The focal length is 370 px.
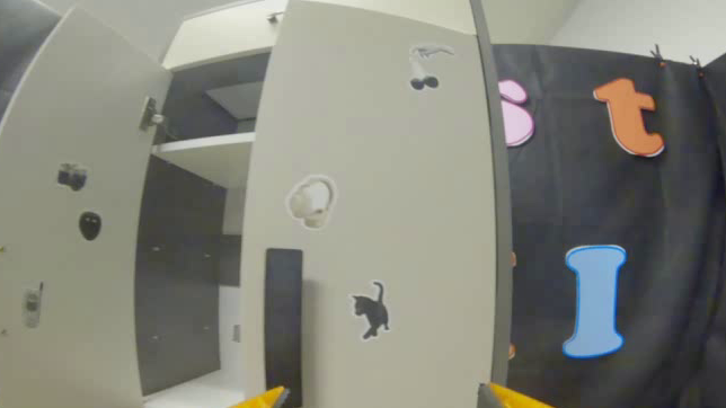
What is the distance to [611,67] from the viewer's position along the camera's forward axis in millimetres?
867

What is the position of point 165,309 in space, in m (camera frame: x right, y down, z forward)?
(-0.363, 0.205, 0.559)

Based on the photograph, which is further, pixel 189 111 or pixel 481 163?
pixel 189 111

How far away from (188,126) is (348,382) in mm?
600

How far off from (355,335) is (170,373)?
43.9 centimetres

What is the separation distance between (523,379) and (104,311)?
93.5cm

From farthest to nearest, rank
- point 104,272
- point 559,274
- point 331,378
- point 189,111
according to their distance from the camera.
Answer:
point 559,274 > point 189,111 > point 104,272 > point 331,378

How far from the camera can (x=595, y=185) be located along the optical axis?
815mm

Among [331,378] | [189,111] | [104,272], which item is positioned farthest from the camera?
[189,111]

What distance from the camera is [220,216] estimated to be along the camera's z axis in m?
0.783

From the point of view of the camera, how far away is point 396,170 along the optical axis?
396 mm

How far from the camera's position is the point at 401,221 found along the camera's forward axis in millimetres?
385

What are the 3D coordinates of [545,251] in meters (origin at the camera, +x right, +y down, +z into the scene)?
(0.459, 0.129, 0.821)

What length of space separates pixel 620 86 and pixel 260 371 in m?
1.198

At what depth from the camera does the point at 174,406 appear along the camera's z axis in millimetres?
429

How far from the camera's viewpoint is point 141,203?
526 mm

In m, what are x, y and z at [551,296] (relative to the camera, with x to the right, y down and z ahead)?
(0.475, 0.256, 0.790)

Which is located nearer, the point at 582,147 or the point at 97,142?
the point at 97,142

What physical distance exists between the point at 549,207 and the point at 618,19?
1.521 m

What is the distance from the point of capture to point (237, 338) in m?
0.714

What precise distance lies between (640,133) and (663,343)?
2.211ft

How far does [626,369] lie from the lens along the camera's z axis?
26.55 inches

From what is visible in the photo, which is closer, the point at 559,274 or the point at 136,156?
the point at 136,156
